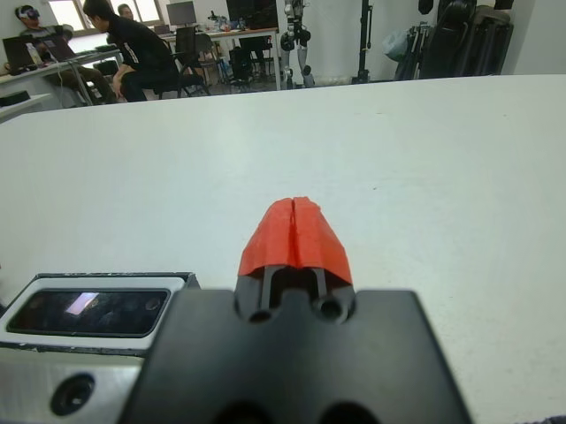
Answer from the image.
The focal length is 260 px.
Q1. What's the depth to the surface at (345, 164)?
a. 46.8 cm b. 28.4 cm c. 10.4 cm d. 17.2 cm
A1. b

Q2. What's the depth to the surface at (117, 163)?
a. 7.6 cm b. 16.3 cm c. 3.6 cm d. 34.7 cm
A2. d

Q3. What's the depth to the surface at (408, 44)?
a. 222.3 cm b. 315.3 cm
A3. a

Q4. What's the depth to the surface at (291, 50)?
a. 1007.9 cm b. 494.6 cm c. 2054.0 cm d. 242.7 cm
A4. d

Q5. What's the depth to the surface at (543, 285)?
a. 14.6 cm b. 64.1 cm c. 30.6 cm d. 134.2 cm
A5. a

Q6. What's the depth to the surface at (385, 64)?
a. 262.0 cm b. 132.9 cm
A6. a

